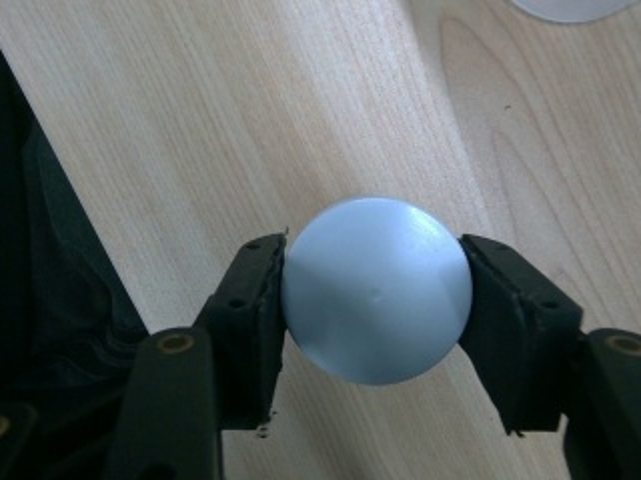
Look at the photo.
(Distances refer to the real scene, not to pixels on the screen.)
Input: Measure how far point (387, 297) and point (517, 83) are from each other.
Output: 93mm
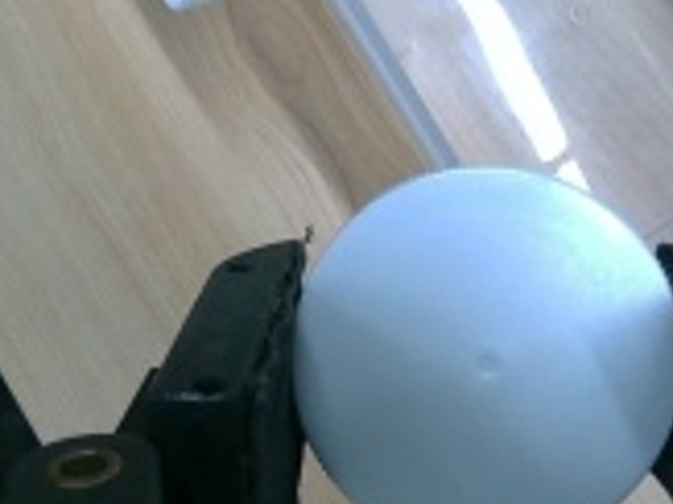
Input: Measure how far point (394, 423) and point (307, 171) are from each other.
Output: 209mm
